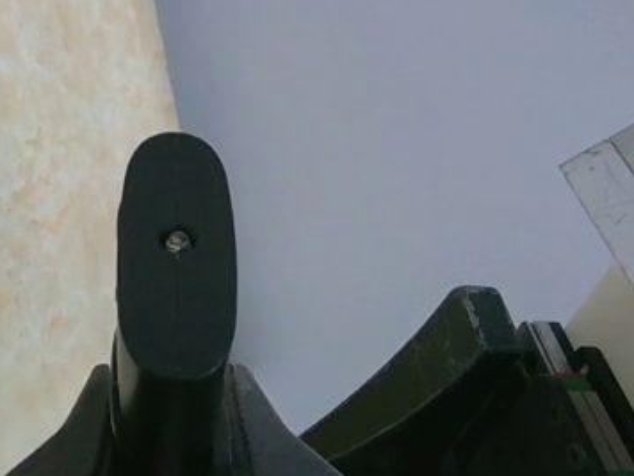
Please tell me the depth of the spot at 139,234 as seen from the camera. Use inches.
3.7
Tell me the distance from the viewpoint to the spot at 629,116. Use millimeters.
785
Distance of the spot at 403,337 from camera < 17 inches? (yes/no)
no
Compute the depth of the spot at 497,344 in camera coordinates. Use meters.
0.178
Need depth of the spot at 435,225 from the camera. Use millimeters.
836
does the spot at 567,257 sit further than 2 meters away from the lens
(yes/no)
no
